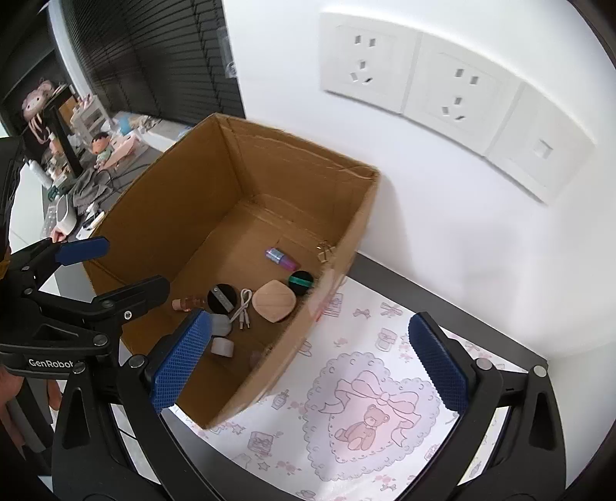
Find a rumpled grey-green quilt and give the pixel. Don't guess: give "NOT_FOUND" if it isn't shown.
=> NOT_FOUND
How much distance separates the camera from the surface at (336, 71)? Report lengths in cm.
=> 17.5 centimetres
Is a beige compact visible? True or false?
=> True
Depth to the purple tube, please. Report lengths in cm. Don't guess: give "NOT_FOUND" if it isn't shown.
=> 40.5 centimetres
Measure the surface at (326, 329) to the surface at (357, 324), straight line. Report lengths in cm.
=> 5.2 centimetres
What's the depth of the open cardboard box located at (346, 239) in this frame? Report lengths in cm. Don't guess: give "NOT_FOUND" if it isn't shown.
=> 20.4 centimetres
